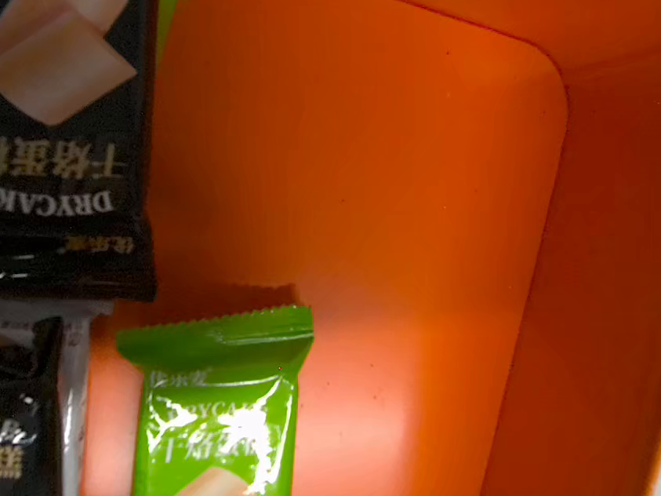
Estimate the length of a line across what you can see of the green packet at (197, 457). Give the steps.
Real size ≈ 4.2 cm
Endpoints: (135, 459), (292, 456)
Size in pixels = √((292 − 135)² + (459 − 456)²) = 157 px
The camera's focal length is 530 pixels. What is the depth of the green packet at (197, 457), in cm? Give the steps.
Distance = focal length × real size ÷ size in pixels = 530 × 4.2 ÷ 157 = 14.2 cm
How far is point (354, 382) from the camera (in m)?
0.17
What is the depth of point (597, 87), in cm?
15.7
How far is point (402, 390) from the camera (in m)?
0.17
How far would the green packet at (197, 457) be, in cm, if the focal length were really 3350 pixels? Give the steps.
Distance = focal length × real size ÷ size in pixels = 3350 × 4.2 ÷ 157 = 89.6 cm
